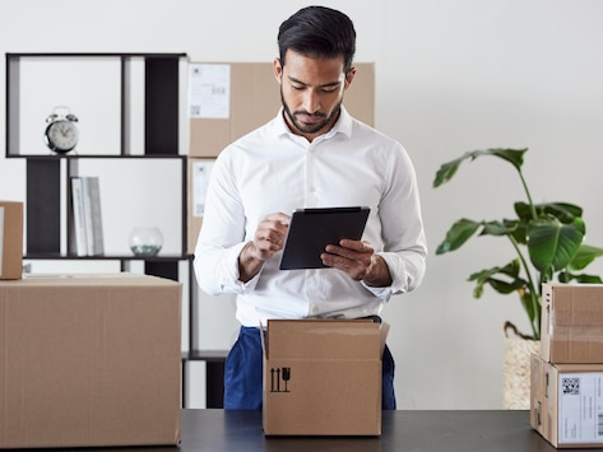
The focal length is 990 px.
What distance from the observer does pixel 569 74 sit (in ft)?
13.2

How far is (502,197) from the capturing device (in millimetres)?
4035

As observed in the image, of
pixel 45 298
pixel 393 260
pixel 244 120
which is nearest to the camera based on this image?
pixel 45 298

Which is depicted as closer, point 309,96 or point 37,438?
point 37,438

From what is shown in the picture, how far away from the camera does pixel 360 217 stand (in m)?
1.90

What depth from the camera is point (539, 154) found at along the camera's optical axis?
13.2 ft

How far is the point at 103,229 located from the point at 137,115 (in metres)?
0.49

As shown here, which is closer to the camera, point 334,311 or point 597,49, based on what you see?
point 334,311

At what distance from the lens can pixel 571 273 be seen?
3.95 meters

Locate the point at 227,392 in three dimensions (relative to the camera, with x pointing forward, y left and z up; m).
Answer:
(2.17, 0.16, -0.37)

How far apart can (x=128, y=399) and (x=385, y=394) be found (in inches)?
26.0

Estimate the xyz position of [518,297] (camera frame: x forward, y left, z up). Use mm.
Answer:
(4066, -883, -291)

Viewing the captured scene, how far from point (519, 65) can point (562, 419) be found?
2523 millimetres

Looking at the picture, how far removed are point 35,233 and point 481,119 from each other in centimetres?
182

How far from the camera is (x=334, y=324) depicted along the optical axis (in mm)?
1743

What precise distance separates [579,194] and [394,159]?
2003mm

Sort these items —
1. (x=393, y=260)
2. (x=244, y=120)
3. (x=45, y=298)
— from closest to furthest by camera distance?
(x=45, y=298) → (x=393, y=260) → (x=244, y=120)

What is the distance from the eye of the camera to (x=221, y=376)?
375 centimetres

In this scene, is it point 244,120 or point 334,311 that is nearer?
point 334,311

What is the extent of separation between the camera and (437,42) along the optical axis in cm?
399

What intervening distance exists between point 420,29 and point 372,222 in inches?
76.9

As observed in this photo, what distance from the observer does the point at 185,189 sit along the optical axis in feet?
11.9

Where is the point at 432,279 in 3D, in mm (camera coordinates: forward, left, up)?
(4016, -530, -216)
